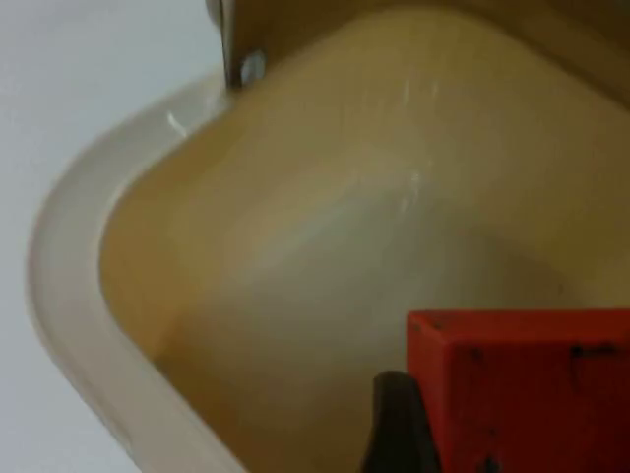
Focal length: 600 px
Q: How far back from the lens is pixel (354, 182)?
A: The camera is 32.6 centimetres from pixel (354, 182).
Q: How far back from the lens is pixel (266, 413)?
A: The camera is 27.1 centimetres from pixel (266, 413).
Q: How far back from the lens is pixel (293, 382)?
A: The camera is 27.8 centimetres from pixel (293, 382).
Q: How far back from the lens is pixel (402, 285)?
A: The camera is 30.1 centimetres from pixel (402, 285).
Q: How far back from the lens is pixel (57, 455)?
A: The camera is 27.2 centimetres from pixel (57, 455).
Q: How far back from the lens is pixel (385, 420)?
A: The camera is 9.4 centimetres from pixel (385, 420).
